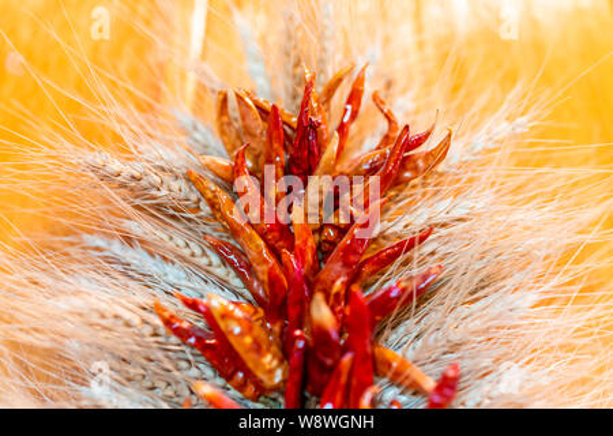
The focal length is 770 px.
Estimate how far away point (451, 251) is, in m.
0.399
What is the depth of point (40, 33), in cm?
49.9
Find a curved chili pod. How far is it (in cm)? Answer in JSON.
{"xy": [252, 250], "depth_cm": 38.5}
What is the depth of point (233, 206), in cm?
39.7
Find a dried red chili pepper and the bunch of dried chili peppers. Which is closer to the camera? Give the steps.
Dried red chili pepper: pixel (358, 345), depth ≈ 34.7 cm
Bunch of dried chili peppers: pixel (305, 260), depth ≈ 38.3 cm
Comparison: 34.7 < 38.3
Closer to the camera: dried red chili pepper
